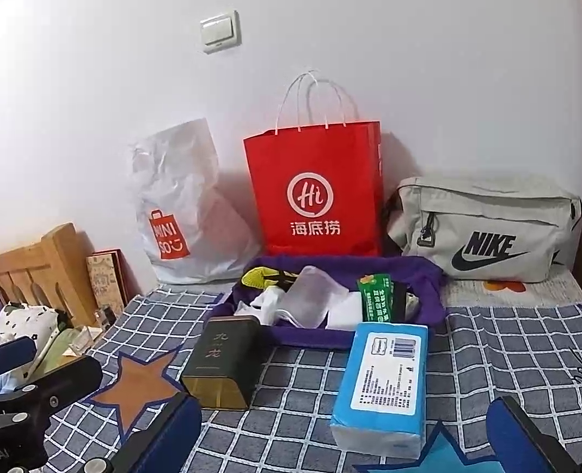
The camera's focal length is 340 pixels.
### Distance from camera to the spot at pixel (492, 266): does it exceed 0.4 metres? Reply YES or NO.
YES.

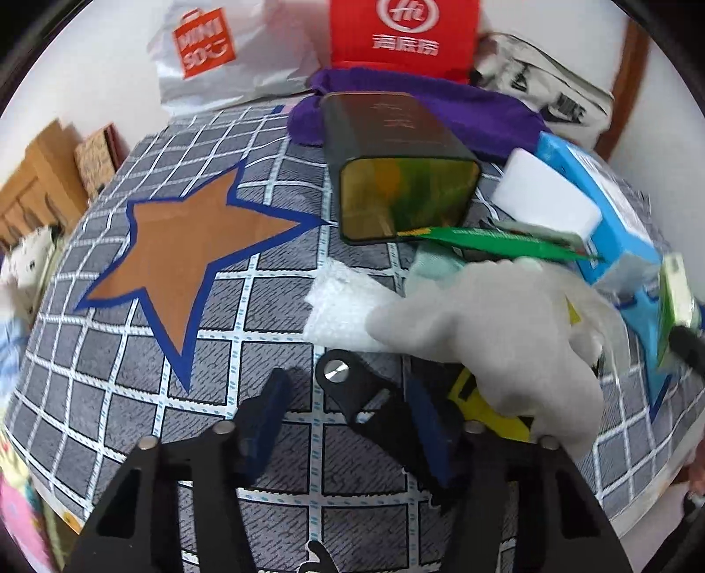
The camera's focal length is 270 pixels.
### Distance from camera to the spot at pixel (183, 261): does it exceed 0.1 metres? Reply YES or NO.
YES.

